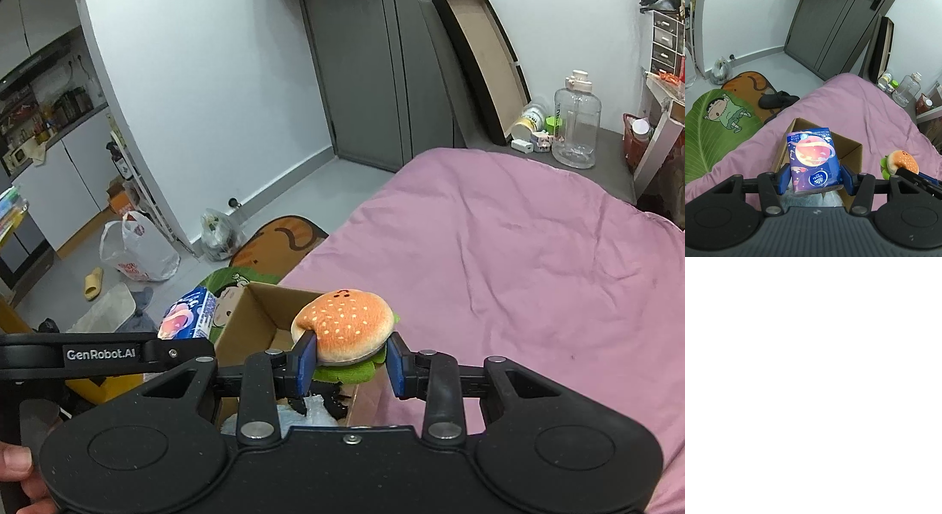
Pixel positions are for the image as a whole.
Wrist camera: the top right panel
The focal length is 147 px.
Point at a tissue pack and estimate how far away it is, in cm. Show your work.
Position in the image: (814, 161)
Edges: (790, 167), (838, 159)
Apparent size = √((838 − 790)² + (167 − 159)²) = 49 px
Real size ≈ 4.9 cm
Distance = focal length × real size ÷ apparent size = 147 × 4.9 ÷ 49 = 14.7 cm
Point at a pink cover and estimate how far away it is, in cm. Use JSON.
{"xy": [868, 111], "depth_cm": 52.2}
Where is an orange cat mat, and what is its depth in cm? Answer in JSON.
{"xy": [749, 83], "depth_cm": 102.3}
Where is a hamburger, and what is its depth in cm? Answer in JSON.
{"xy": [900, 163], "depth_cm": 16.5}
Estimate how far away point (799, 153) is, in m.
0.147
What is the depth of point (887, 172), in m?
0.177
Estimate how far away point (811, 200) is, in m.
0.226
